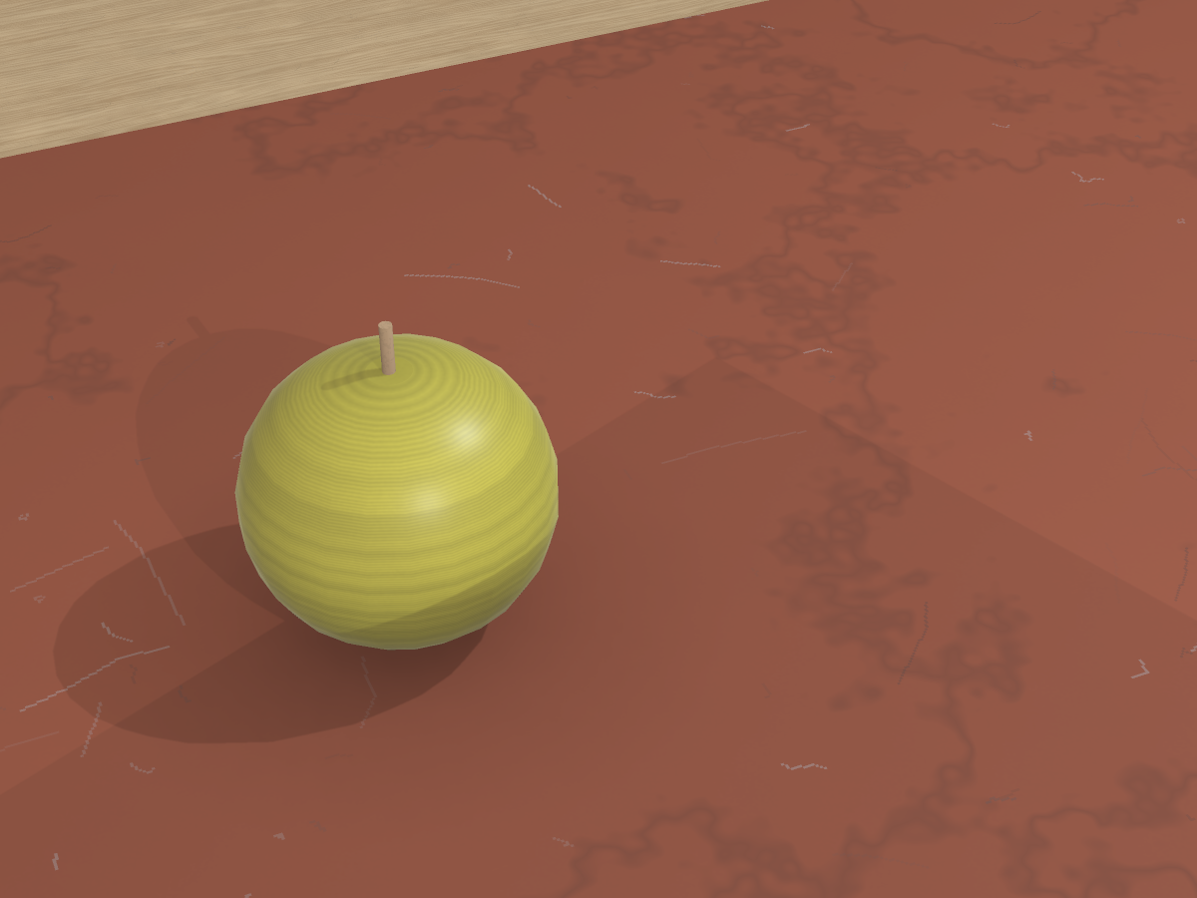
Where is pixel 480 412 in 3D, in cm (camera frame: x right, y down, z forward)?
(-2.1, -0.7, 39.9)

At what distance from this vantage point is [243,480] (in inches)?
15.99

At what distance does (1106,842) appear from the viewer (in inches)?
15.16

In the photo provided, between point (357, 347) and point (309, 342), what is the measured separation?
0.099 meters

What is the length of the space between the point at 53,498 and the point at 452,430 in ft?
0.369

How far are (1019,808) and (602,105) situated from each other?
266 millimetres

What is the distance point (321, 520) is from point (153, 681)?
0.055m

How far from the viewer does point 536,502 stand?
1.327 ft

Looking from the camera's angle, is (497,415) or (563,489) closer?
(497,415)

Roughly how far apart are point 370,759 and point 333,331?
0.138m

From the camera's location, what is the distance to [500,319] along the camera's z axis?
0.514 meters

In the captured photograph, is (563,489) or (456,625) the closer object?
(456,625)

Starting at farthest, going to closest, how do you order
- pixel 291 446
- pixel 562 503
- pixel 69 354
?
1. pixel 69 354
2. pixel 562 503
3. pixel 291 446

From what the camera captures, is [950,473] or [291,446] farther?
[950,473]

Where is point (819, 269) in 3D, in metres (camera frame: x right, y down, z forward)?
(0.053, -0.043, 0.530)

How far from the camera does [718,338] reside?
0.507 m

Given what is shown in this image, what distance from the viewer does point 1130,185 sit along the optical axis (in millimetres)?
560

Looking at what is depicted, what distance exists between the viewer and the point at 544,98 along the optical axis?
59.8 centimetres

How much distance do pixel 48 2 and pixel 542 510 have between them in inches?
91.47

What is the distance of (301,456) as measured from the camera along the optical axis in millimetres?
394

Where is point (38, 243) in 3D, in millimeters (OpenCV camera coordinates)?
(-137, -50, 542)

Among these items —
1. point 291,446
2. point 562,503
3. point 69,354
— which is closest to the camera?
point 291,446

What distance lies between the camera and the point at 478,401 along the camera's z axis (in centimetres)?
40.1
